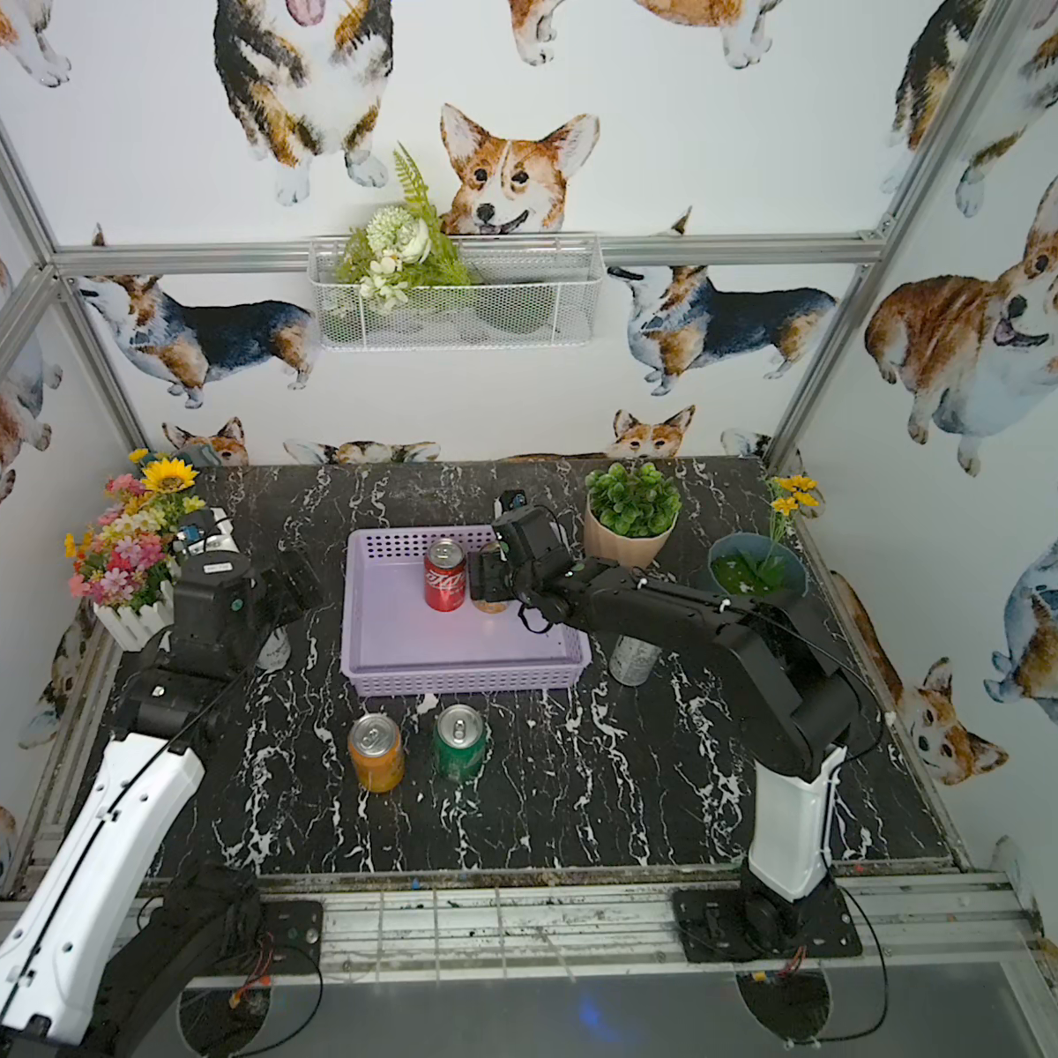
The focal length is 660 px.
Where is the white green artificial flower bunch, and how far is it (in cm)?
(380, 277), 81.1 cm
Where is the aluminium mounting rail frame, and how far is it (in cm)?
(965, 925), 76.9 cm
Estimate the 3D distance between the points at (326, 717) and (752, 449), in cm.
93.9
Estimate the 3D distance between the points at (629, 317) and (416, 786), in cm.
78.0
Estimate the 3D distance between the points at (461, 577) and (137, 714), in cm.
53.2
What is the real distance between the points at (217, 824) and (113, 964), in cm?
31.0
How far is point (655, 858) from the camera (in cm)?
81.0
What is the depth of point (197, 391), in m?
1.15
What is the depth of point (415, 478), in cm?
122.8
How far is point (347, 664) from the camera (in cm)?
88.9
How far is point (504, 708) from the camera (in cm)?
93.4
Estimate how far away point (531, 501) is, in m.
1.19
